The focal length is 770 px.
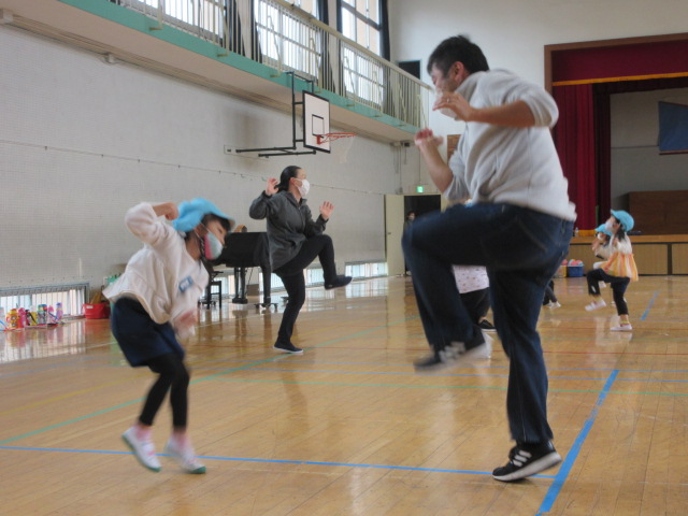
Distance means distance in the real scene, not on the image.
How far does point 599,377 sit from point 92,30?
805 centimetres

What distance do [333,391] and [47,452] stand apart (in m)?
1.85

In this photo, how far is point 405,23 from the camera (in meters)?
21.9

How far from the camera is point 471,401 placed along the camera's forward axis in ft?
14.4

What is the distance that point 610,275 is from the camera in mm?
8242

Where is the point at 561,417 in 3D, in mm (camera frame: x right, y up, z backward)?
(1112, -815, -3943)

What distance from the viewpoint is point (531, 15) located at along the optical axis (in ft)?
68.2

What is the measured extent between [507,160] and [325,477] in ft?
4.60

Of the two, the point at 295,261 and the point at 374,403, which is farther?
the point at 295,261

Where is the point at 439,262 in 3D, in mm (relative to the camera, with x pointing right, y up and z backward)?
(326, -17, -2650)

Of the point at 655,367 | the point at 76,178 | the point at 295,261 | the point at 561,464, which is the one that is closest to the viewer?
the point at 561,464

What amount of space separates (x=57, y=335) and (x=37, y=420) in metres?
4.67

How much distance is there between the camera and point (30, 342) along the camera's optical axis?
316 inches

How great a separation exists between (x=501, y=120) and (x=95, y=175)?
30.5ft

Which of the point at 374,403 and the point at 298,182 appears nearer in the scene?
the point at 374,403

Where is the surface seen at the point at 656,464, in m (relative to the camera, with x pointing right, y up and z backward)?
(1.23, -0.82, -3.05)

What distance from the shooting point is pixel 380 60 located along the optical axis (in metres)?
19.1

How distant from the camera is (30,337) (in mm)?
8570

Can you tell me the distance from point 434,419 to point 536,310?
1301 mm

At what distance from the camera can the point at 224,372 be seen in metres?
5.72

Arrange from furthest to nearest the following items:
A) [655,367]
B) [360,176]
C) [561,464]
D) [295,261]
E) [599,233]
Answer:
[360,176] > [599,233] > [295,261] > [655,367] > [561,464]

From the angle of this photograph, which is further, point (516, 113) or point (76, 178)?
point (76, 178)

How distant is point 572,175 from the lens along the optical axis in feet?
68.1
